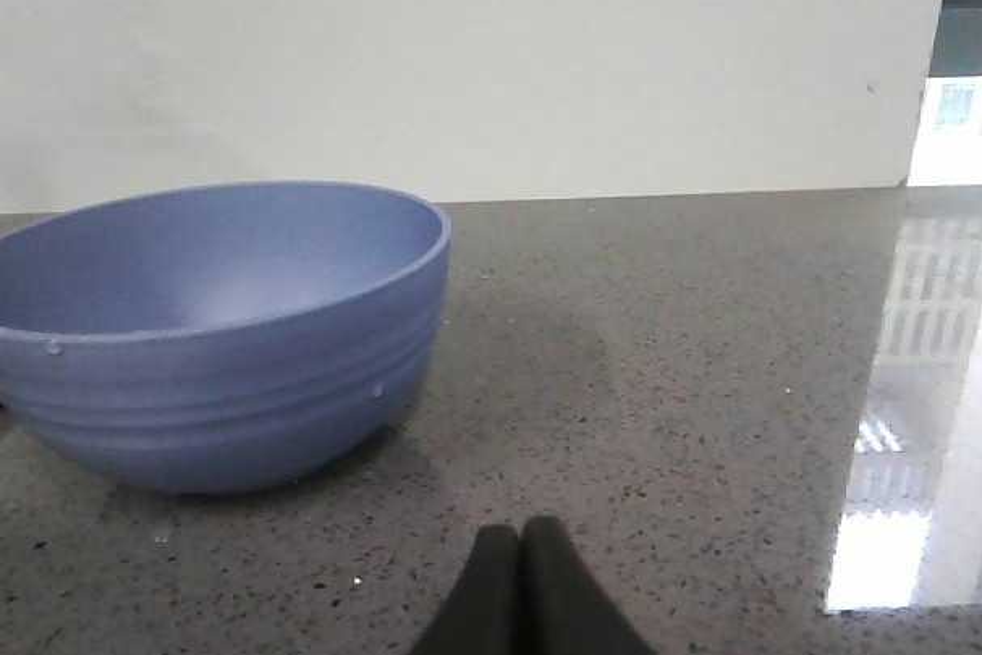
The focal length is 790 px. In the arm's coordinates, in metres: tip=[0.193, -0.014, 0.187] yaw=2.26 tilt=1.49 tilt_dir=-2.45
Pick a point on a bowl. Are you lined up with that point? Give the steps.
Bowl: pixel (219, 342)
Going straight down, the gripper lands: below the image
Error right in the image ≈ -0.070 m
Error up in the image ≈ 0.083 m
Image right, in the arm's axes = (cos(yaw), sin(yaw)) = (cos(2.26), sin(2.26)) = (-0.636, 0.772)
Image up, in the arm's axes = (-sin(yaw), cos(yaw)) = (-0.772, -0.636)
Move = error right × image right + error up × image up = -0.070 × (-0.636, 0.772) + 0.083 × (-0.772, -0.636) = (-0.020, -0.107) m
Goal = tip + move = (0.193, -0.014) + (-0.020, -0.107) = (0.173, -0.121) m
Length of the move = √((-0.020)² + (-0.107)²) = 0.109 m
Lined up (within 0.02 m)? 0.109 ≥ 0.02, so no
